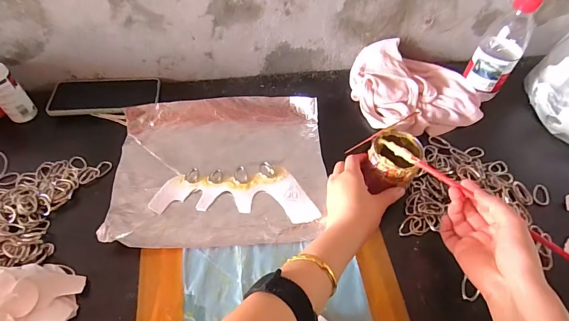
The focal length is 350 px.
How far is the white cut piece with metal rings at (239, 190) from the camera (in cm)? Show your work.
Edges: (151, 198), (321, 213)
Physical size ~ 23.3 cm
Size in pixels = sqrt((321 - 151)**2 + (213 - 198)**2) = 171 px
Distance = focal length * physical size / size in pixels = 350 * 23.3 / 171 = 47.7 cm
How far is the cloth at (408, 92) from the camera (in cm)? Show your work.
Edges: (360, 51), (479, 121)
Physical size ~ 22.8 cm
Size in pixels = sqrt((479 - 360)**2 + (121 - 51)**2) = 138 px
Distance = focal length * physical size / size in pixels = 350 * 22.8 / 138 = 57.8 cm
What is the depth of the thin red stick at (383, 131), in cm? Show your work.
Edges: (344, 152), (418, 111)
Physical size ~ 11.2 cm
Size in pixels = sqrt((418 - 344)**2 + (152 - 111)**2) = 85 px
Distance = focal length * physical size / size in pixels = 350 * 11.2 / 85 = 46.1 cm
